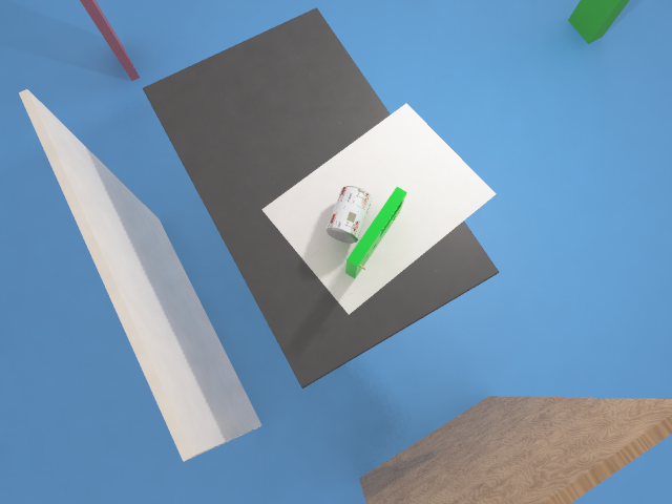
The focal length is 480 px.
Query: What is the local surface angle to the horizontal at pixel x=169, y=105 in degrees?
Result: 0
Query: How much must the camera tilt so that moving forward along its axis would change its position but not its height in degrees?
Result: 74
